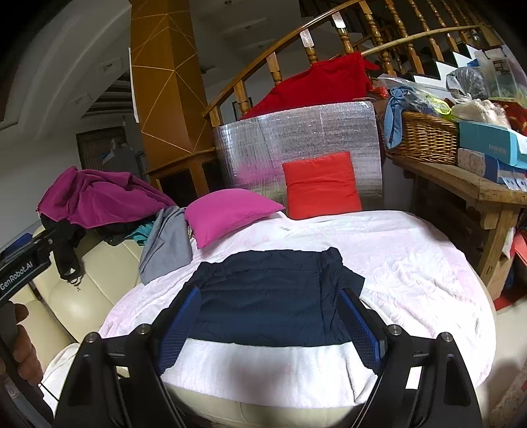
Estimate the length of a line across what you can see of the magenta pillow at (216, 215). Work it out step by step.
True size ≈ 33.7 cm
Endpoints: (191, 228), (259, 194)
Size in the image = √((259 − 191)² + (228 − 194)²) = 76 px
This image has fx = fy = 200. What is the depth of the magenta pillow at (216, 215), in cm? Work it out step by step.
Distance from the camera = focal length × true size ÷ size in the image = 200 × 33.7 ÷ 76 = 88.7 cm
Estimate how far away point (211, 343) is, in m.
0.41
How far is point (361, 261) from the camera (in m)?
0.58
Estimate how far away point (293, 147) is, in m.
1.12
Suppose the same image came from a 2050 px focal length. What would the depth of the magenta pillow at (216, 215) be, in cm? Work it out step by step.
Distance from the camera = focal length × true size ÷ size in the image = 2050 × 33.7 ÷ 76 = 909.0 cm
